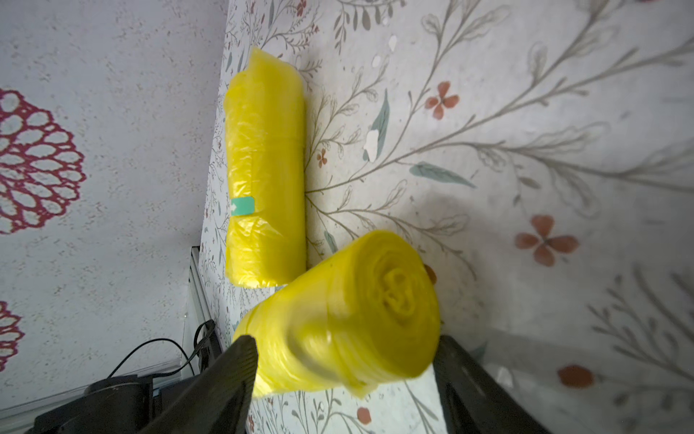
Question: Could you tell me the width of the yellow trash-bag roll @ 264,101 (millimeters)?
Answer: It measures about 48 millimeters.

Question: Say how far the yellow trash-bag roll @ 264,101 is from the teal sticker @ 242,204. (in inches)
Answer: It's about 2.4 inches.

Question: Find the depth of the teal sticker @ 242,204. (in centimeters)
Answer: The depth is 14.9 centimeters.

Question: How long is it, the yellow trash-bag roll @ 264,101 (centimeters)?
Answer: 13.3 centimeters or so.

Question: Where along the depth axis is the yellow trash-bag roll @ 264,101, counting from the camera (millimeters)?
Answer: The depth is 151 millimeters.

